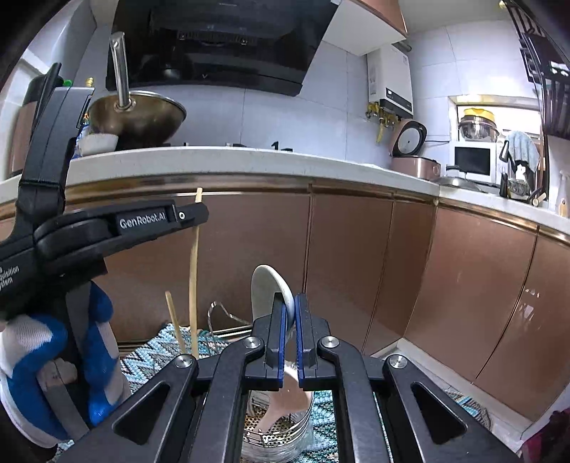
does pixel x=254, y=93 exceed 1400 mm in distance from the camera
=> nope
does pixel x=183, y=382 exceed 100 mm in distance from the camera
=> nope
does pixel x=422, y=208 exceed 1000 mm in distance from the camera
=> nope
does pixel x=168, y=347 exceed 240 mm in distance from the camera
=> yep
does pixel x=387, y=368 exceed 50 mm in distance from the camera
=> yep
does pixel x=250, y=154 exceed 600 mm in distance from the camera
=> nope
